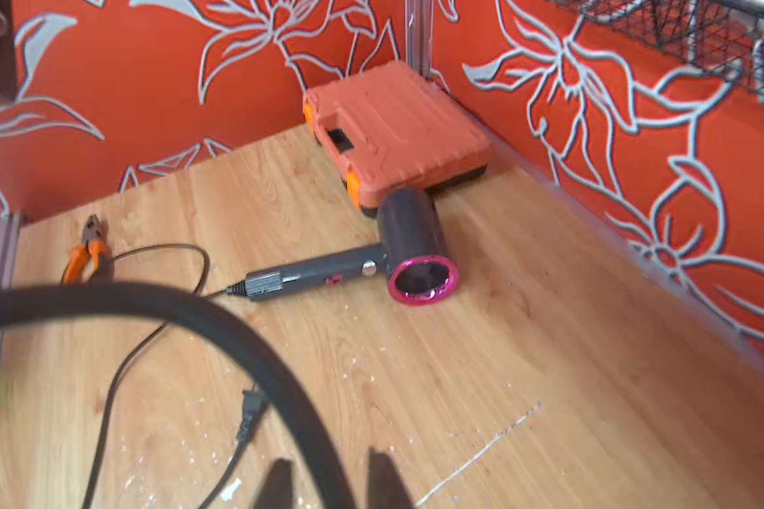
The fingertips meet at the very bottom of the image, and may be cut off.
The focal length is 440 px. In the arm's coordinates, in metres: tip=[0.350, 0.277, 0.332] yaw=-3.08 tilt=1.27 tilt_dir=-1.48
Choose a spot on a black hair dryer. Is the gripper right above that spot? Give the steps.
Black hair dryer: at (408, 254)
Spot straight below the gripper: (334, 480)
Gap right in the picture ≈ 0.052 m
Gap up in the picture ≈ 0.279 m
Picture right, in the arm's axes = (cos(yaw), sin(yaw)) = (cos(-3.08), sin(-3.08)) = (-0.998, -0.062)
Picture up, in the arm's axes = (-sin(yaw), cos(yaw)) = (0.062, -0.998)
Move = gap right × picture right + gap up × picture up = 0.052 × (-0.998, -0.062) + 0.279 × (0.062, -0.998) = (-0.035, -0.282) m
Target = tip + move = (0.350, 0.277) + (-0.035, -0.282) = (0.315, -0.005) m
Distance to move = √((-0.035)² + (-0.282)²) = 0.284 m
Lined up (within 0.02 m)? 0.284 ≥ 0.02, so no
